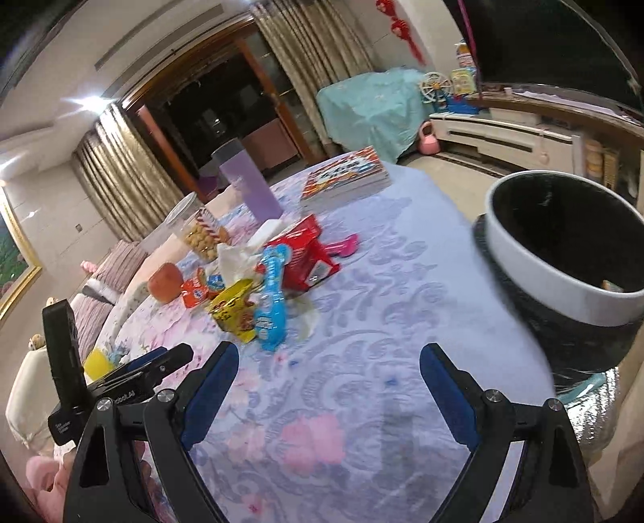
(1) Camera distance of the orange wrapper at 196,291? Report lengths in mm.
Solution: approx. 360 mm
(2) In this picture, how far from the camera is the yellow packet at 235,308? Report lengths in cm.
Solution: approx. 24.6 cm
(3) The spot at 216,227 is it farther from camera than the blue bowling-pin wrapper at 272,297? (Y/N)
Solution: Y
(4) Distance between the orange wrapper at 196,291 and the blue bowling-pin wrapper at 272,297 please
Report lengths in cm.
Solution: approx. 20.0 cm
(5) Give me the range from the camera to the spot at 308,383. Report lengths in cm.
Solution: approx. 18.8 cm
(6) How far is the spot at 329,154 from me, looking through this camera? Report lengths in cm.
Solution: approx. 246.9 cm
